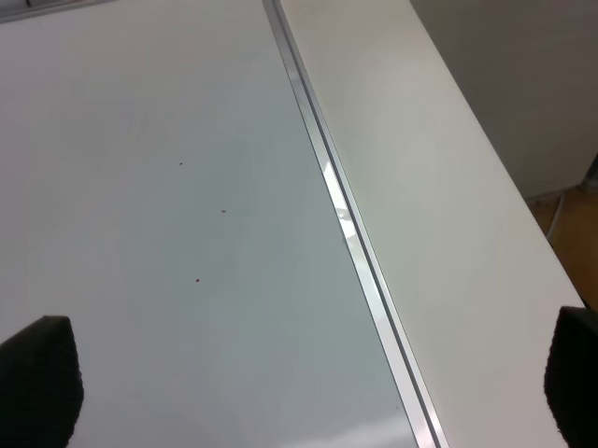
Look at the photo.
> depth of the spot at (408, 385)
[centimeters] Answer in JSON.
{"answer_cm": 36.3}
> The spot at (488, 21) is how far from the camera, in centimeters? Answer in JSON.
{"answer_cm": 81.9}
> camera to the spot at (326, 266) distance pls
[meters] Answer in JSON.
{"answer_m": 0.418}
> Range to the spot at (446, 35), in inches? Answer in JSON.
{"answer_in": 32.6}
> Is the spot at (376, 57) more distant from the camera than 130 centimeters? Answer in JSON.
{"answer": false}
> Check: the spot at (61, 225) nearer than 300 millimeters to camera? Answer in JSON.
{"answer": false}
